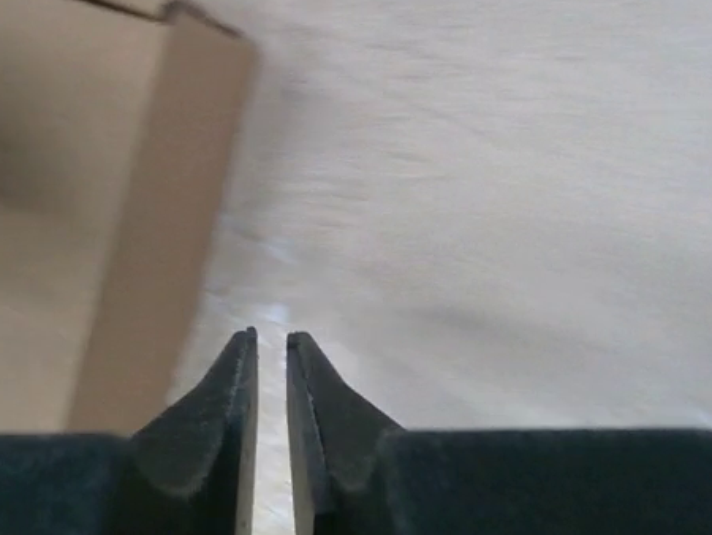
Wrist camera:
am I lined up on the box at 15,89 to within 5 cm Answer: no
How far forward of the tool tip is the box at 15,89, along the tool axis? Answer: roughly 3.1 cm
